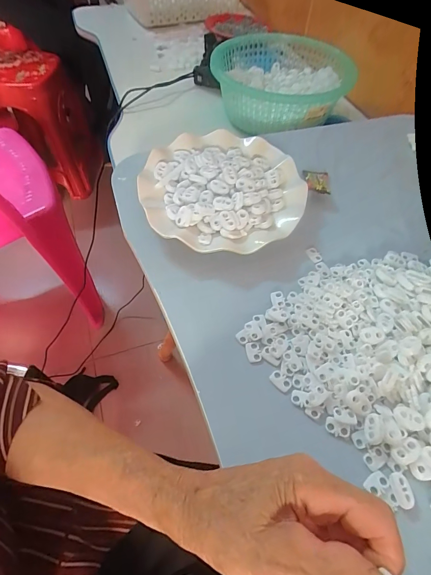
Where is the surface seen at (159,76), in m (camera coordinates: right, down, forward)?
(-0.123, -0.463, 0.723)

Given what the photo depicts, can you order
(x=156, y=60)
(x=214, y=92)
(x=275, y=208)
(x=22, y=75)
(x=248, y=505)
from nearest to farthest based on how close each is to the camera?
(x=248, y=505)
(x=275, y=208)
(x=214, y=92)
(x=156, y=60)
(x=22, y=75)

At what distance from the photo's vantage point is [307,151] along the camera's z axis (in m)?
0.435

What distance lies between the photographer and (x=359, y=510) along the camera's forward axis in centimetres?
17.2

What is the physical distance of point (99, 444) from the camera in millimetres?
234

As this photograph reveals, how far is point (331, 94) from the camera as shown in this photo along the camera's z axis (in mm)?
482

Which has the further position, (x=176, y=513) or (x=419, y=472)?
(x=419, y=472)

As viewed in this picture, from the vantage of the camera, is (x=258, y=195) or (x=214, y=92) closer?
(x=258, y=195)

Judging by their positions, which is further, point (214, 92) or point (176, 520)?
point (214, 92)

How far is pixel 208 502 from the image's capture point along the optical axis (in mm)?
182

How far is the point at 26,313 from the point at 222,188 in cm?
117.4

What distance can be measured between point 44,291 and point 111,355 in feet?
1.283

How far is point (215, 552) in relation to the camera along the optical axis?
16.8 cm

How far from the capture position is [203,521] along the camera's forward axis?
0.582 ft

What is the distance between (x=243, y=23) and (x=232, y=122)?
1.393 ft

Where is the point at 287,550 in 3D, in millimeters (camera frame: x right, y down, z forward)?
(35, 127, 160)

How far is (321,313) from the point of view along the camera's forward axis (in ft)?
0.988

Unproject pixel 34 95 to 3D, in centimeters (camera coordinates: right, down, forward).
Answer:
(-64.1, -67.9, 116.6)

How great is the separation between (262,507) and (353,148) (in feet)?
1.426

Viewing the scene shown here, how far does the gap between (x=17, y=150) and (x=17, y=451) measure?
3.387 ft

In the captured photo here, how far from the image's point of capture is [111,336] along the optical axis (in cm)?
109.3

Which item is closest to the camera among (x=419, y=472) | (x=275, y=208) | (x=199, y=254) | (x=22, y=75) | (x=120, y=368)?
(x=419, y=472)

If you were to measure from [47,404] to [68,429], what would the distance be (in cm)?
3.2
